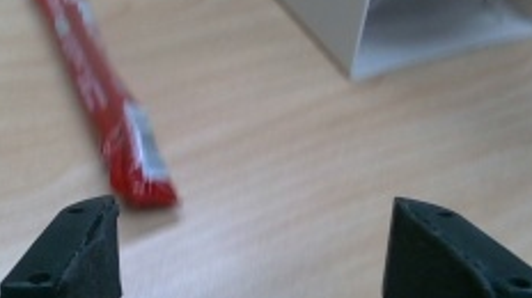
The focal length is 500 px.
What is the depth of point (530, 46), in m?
0.27
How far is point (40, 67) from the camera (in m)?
0.22
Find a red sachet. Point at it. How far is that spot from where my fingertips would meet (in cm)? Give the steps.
Where the fingertips would meet: at (246, 237), depth ≈ 11.4 cm
Red sachet: at (99, 90), depth ≈ 19.6 cm
Ahead = object depth - fingertip depth = 19.6 - 11.4 = 8.2 cm
Right of the fingertips ≈ -5.1 cm
Down from the fingertips ≈ -5.2 cm
Total distance = sqrt(ahead^2 + right^2 + down^2) = sqrt(8.2^2 + (-5.1)^2 + (-5.2)^2) = 11.0 cm
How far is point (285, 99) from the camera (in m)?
0.22
